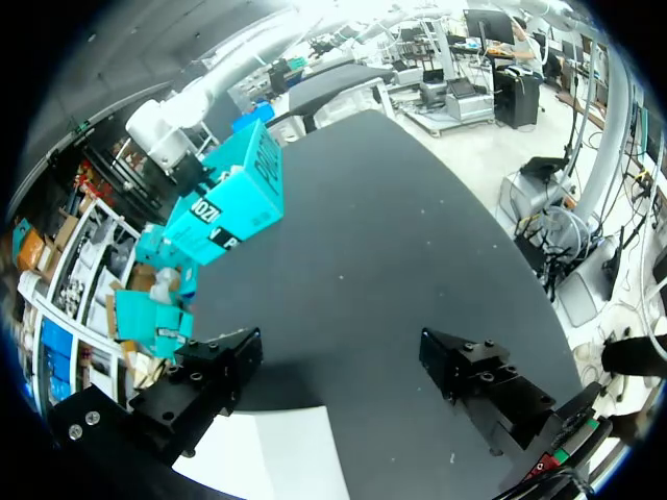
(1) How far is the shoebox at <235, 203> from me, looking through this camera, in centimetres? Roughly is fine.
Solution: ~42 centimetres
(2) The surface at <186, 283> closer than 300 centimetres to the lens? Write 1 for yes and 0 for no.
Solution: 1
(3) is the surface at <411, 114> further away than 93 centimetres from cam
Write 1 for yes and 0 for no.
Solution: 1
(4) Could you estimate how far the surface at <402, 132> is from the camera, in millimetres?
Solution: ~512 millimetres
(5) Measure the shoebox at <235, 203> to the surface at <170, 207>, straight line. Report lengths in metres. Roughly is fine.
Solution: ~3.87 metres
